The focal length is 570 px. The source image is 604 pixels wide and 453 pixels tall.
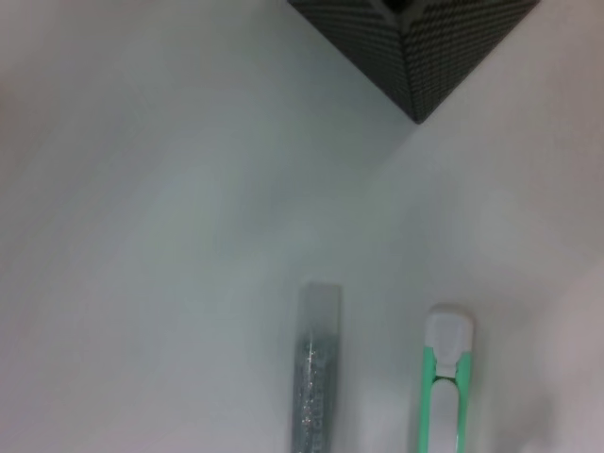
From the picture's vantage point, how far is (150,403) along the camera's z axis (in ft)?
0.728

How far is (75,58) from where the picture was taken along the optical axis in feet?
0.751

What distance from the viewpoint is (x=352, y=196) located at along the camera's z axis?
0.206m

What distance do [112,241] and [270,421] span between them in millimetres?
92

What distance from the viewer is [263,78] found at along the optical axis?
0.699 feet

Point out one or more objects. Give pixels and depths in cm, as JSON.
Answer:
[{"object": "knife", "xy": [444, 387], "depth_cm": 18.8}, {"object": "pen holder", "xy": [415, 42], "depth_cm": 11.7}, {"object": "glue", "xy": [316, 377], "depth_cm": 20.4}]

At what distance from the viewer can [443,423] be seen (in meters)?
0.187

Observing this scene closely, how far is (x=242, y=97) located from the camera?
0.215 metres

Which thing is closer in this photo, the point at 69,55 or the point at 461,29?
the point at 461,29

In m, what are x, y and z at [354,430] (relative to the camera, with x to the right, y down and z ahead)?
(0.017, 0.073, 0.206)

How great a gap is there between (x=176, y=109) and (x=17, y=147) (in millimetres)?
70

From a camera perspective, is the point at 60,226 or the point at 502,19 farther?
the point at 60,226

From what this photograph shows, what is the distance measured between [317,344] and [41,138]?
138 mm

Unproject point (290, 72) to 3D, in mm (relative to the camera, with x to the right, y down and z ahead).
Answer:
(-7, -57, 211)

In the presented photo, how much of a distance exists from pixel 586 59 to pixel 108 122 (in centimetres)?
17.5

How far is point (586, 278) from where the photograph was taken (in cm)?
19.1

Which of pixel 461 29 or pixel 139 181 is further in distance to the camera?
pixel 139 181

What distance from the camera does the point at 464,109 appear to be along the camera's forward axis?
199 mm
